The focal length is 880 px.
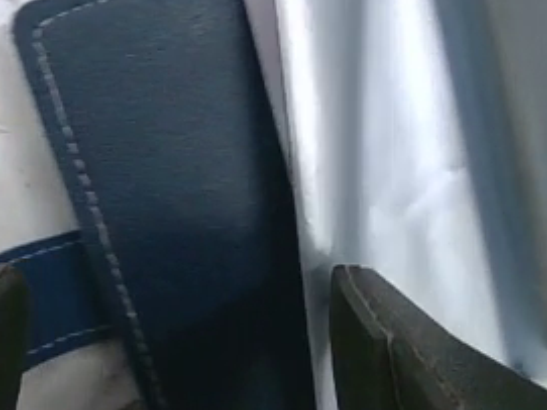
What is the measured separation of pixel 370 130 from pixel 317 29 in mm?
21

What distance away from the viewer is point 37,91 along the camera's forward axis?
149 mm

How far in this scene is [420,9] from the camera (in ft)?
0.527

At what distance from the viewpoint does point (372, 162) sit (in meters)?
0.163

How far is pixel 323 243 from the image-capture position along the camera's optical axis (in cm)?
16.2

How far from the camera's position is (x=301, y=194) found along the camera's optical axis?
0.160 metres

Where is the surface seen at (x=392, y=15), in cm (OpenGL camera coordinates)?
(2.1, 3.5, -15.9)

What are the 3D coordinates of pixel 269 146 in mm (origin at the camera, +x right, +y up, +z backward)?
(-1, 11, -161)

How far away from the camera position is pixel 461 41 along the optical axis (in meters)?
0.164

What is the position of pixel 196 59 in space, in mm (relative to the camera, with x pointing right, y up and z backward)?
(-14, 26, -155)

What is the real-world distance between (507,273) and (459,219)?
16mm

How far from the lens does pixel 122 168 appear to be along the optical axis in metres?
0.155

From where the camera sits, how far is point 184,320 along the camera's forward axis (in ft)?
0.537

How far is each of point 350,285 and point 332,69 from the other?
4.3cm

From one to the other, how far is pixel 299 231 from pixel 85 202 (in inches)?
1.55

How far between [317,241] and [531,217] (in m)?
0.043

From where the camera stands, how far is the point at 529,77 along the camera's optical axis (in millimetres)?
165

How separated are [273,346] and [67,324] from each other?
0.129 ft
